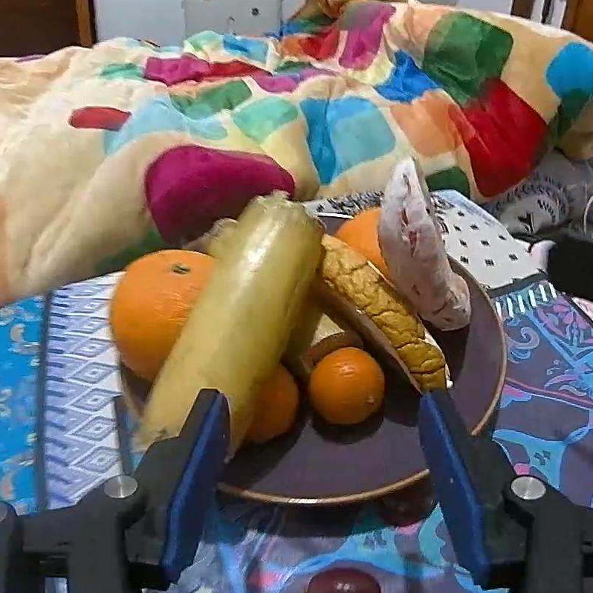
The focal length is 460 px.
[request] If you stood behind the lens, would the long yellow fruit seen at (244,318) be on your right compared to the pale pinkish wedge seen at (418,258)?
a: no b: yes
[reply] a: no
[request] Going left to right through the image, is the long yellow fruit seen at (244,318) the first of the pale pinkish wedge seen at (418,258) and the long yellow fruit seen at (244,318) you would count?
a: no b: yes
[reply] b: yes
